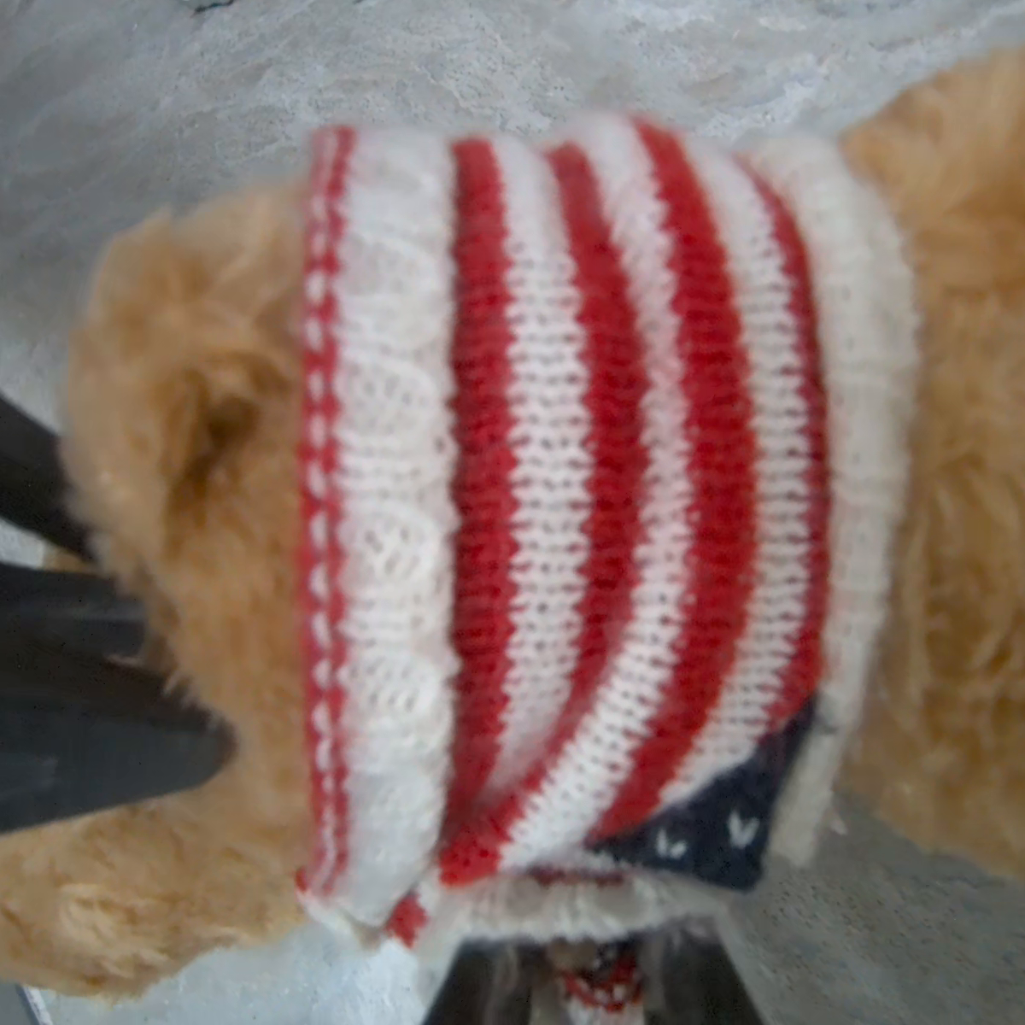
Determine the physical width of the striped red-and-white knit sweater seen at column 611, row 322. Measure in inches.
2 in

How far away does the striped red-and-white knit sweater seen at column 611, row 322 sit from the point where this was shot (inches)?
2 in

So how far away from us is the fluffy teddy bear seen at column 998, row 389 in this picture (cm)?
6 cm

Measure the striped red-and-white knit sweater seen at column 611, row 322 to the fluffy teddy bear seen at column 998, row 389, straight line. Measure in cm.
4 cm

